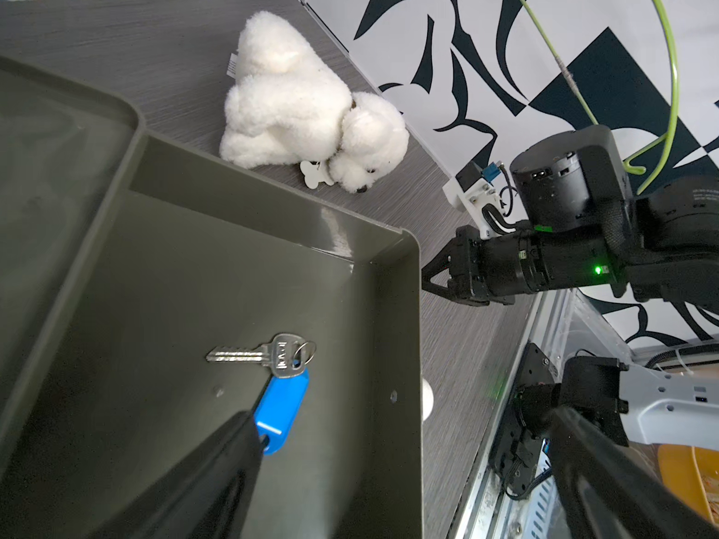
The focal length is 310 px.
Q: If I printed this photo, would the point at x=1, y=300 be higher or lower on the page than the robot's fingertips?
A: The point at x=1, y=300 is higher in the photo.
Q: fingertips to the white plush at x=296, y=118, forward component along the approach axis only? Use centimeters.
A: The white plush at x=296, y=118: 30.3 cm.
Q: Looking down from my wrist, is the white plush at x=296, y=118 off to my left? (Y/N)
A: Y.
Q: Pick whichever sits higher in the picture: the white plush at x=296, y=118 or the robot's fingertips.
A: In the picture, the white plush at x=296, y=118 appears higher than the robot's fingertips.
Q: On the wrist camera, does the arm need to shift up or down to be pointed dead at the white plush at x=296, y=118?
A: Move up in the image.
